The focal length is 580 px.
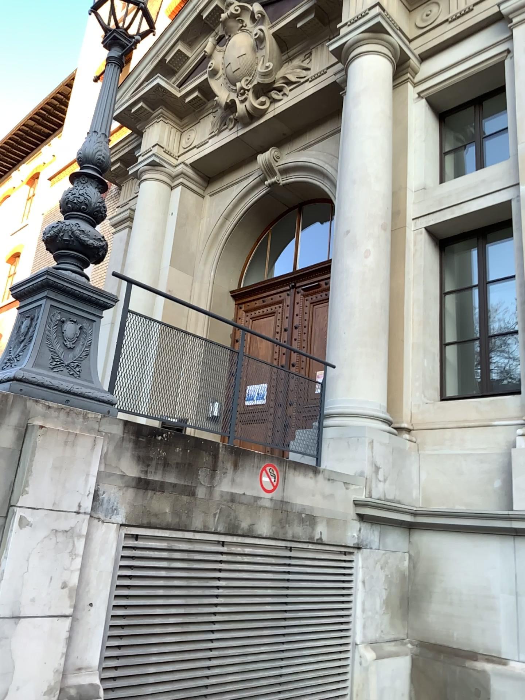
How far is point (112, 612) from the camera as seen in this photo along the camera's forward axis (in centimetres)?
299

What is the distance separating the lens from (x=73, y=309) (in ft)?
11.0

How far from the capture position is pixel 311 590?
4168mm

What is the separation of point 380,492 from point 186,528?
2138 mm

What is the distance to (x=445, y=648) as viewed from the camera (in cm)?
460

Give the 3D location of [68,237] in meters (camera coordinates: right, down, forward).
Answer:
(-1.18, -0.64, 3.54)

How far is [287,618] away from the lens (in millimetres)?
3957

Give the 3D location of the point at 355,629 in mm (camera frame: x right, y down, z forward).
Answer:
(720, 2194, 4453)

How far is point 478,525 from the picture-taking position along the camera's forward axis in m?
4.71

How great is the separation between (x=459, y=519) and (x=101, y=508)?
3.09 m

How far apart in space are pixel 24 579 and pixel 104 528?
490 mm

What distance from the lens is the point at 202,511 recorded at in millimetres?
3545

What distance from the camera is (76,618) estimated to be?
282 centimetres

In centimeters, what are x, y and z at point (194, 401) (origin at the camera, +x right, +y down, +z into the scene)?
(-49, 43, 420)

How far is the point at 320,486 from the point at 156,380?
1.48 metres

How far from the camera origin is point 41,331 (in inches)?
128

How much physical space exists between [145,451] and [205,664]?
133cm

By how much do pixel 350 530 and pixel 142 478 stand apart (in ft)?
6.65
